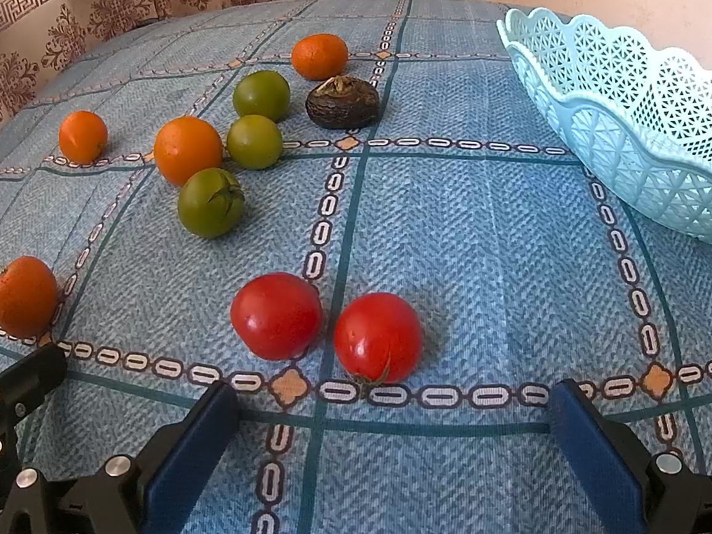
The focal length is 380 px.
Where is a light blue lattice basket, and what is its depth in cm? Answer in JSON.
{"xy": [670, 137], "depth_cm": 19.5}
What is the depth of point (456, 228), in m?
0.153
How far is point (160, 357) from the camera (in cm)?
12.0
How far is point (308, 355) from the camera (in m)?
0.121
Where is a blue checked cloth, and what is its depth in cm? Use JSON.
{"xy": [416, 530], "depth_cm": 8.9}
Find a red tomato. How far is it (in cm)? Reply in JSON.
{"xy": [276, 312], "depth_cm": 10.8}
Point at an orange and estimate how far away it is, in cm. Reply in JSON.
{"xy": [186, 142], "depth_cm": 15.5}
